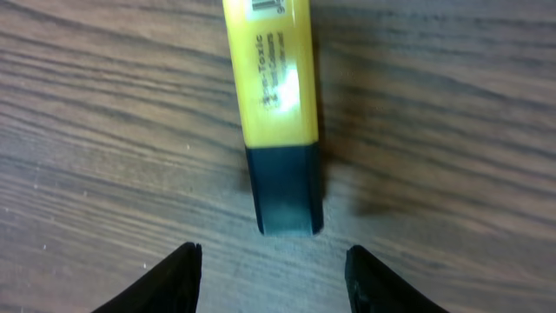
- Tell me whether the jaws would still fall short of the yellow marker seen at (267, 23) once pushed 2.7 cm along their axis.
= nope
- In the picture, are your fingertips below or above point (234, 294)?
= above
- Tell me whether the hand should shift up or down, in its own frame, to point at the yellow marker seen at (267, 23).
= up
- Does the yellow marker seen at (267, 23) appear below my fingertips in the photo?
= nope
